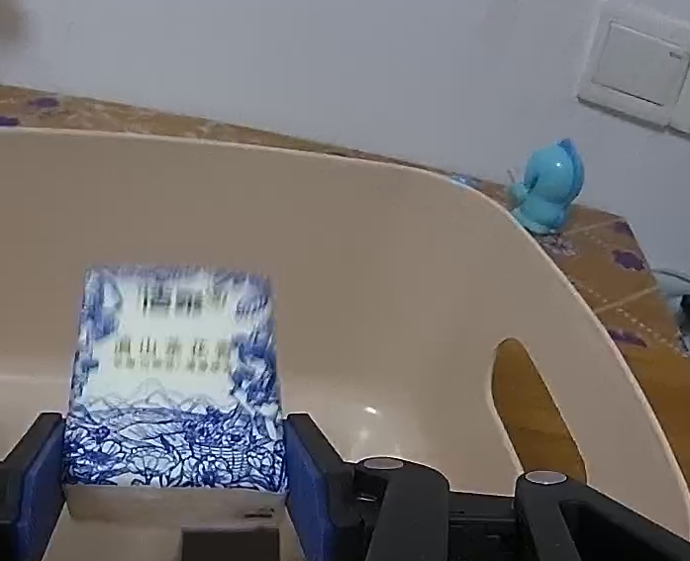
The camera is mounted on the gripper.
The distance of the blue-and-white tissue pack at (177,389) from the beige bin at (611,365) is about 5.2 inches.
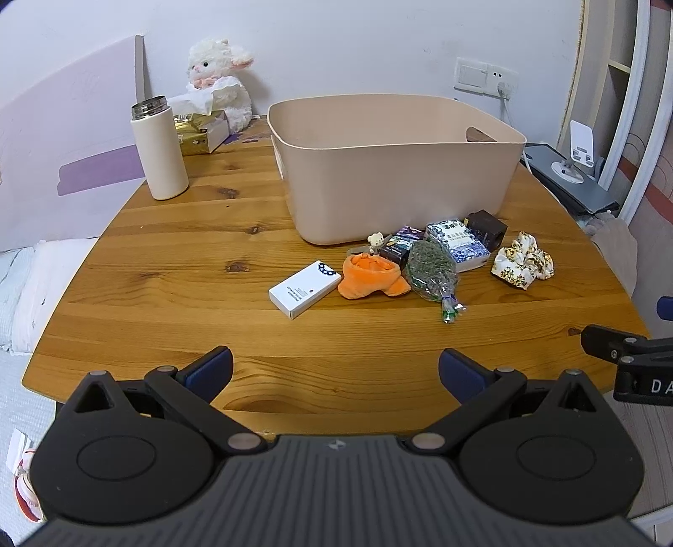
The distance of the bench at (168,269) from the white box at (305,288) is about 6.4 inches.
